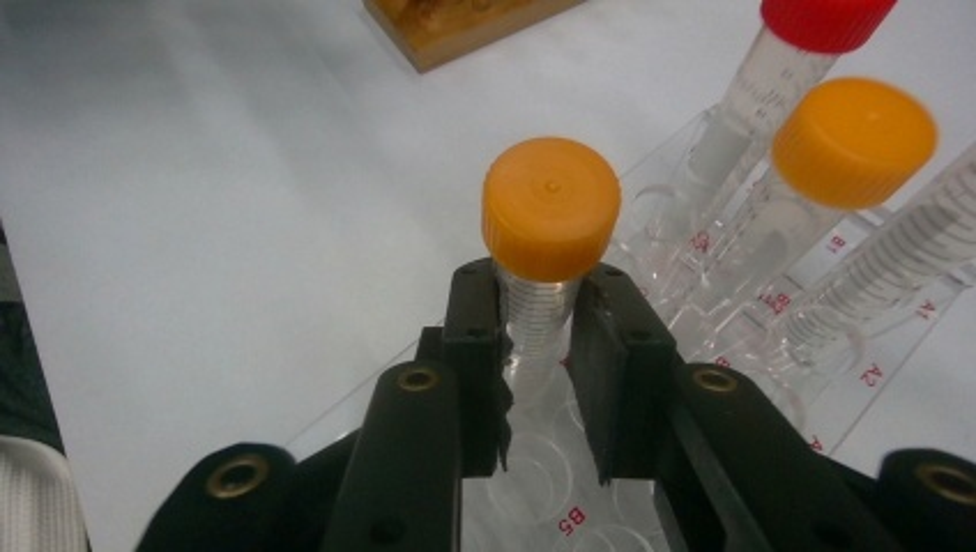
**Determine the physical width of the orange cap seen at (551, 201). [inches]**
Approx. 0.6 in

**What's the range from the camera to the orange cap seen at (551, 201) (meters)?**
Approx. 0.059 m

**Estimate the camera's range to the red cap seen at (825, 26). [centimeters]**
Approx. 9.0 cm

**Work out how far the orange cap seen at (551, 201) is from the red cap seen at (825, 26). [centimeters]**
Approx. 7.2 cm

